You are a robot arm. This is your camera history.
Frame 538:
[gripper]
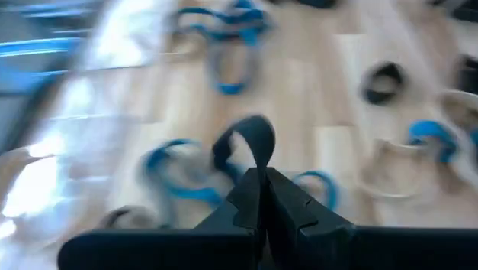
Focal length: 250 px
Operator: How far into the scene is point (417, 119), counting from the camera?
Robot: Approx. 24.3 centimetres
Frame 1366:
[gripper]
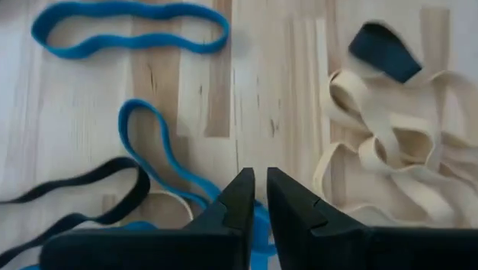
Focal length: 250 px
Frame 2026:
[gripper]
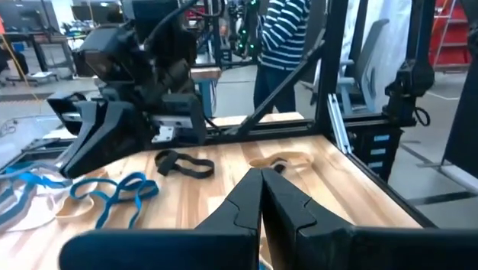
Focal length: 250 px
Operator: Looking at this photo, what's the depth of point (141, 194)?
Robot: Approx. 43.1 centimetres
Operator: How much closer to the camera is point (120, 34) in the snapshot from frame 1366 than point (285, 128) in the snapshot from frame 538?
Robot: 5.1 centimetres
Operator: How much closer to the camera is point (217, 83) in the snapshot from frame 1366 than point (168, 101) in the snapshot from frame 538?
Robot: 9.6 centimetres
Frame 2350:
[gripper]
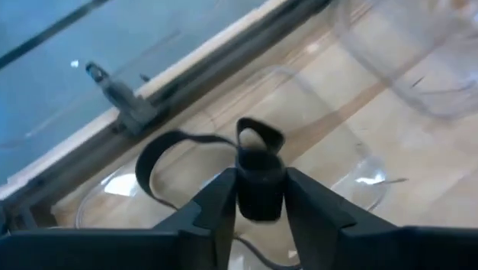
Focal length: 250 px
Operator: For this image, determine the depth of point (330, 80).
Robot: Approx. 21.2 centimetres
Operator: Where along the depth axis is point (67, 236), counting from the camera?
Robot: Approx. 3.4 centimetres
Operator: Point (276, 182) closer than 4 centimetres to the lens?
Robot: No
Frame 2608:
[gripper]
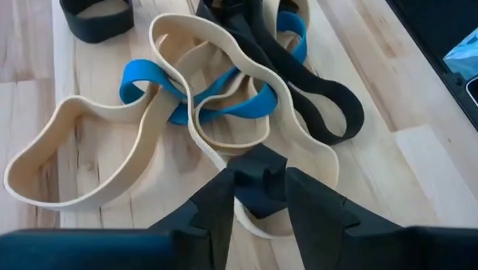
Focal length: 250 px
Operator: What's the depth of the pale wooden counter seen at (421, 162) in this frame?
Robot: Approx. 18.3 centimetres
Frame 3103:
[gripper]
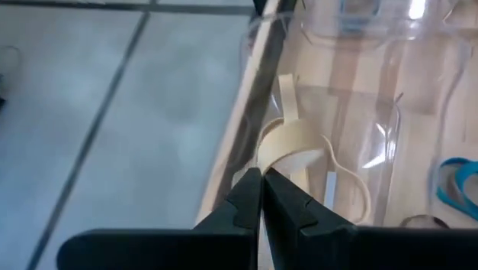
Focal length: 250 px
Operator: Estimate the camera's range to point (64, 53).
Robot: Approx. 193.9 centimetres
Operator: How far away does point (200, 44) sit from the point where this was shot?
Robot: Approx. 153.6 centimetres
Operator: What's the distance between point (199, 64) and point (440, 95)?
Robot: Approx. 137.0 centimetres
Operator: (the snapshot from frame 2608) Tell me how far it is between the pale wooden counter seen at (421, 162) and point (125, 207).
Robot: Approx. 20.5 centimetres
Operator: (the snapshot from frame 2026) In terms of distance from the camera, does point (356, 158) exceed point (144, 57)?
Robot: Yes
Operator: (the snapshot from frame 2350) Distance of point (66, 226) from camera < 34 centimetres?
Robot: Yes
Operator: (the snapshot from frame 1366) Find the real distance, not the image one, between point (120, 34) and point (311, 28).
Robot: Approx. 17.0 centimetres
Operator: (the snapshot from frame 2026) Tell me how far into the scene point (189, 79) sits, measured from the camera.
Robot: Approx. 35.7 centimetres
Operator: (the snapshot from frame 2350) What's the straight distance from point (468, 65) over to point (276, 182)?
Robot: Approx. 22.4 centimetres
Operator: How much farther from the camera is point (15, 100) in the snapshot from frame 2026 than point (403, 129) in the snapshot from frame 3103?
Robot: 356.5 centimetres
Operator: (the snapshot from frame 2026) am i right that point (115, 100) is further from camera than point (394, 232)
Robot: Yes
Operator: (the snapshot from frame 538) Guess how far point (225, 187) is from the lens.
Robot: Approx. 23.7 centimetres
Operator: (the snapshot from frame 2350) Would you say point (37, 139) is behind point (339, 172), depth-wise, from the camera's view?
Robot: Yes
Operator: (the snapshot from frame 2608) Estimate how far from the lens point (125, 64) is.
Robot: Approx. 15.9 centimetres
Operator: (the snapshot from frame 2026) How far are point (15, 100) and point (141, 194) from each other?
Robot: Approx. 478.6 centimetres
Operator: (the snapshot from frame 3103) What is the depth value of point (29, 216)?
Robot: Approx. 154.8 centimetres
